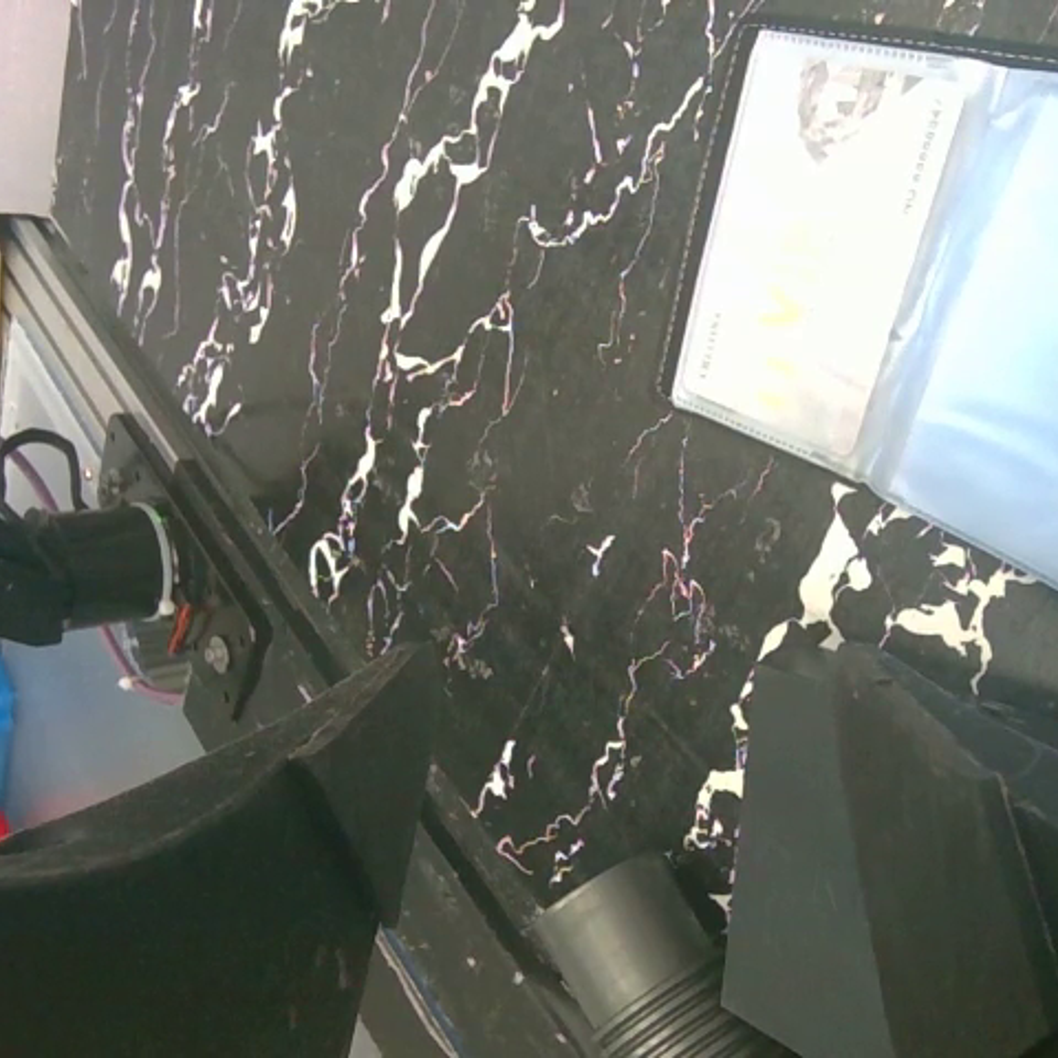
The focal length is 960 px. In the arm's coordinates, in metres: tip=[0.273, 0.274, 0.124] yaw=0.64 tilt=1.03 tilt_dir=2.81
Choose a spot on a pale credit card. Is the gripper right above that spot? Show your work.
Pale credit card: at (847, 111)
Spot straight below the gripper: (941, 587)
Error right in the picture ~ -0.019 m
Error up in the picture ~ 0.112 m
Picture right, in the arm's axes = (cos(yaw), sin(yaw)) = (cos(0.64), sin(0.64)) = (0.802, 0.597)
Picture up, in the arm's axes = (-sin(yaw), cos(yaw)) = (-0.597, 0.802)
Move = error right * picture right + error up * picture up = -0.019 * (0.802, 0.597) + 0.112 * (-0.597, 0.802) = (-0.082, 0.078) m
Goal = tip + move = (0.273, 0.274) + (-0.082, 0.078) = (0.191, 0.352) m
Distance to move = sqrt((-0.082)**2 + 0.078**2) = 0.113 m
Lined up (within 0.02 m)? 0.113 >= 0.02, so no
